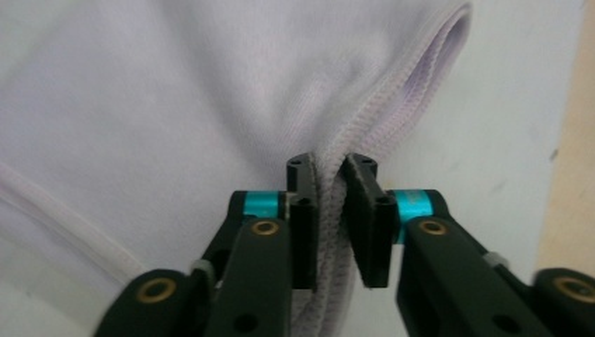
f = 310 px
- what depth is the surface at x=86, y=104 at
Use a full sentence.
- The surface at x=86, y=104 has a depth from the camera of 17.2 centimeters.
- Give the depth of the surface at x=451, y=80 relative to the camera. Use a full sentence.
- The distance between the camera and the surface at x=451, y=80 comes out to 17.9 centimeters.
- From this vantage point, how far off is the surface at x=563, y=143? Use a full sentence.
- The camera sees the surface at x=563, y=143 at a depth of 18.0 centimeters.
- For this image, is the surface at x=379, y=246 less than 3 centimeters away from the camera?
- No.
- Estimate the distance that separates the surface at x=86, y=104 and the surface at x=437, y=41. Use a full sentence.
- Taking depth into account, the surface at x=86, y=104 and the surface at x=437, y=41 are 18.8 centimeters apart.
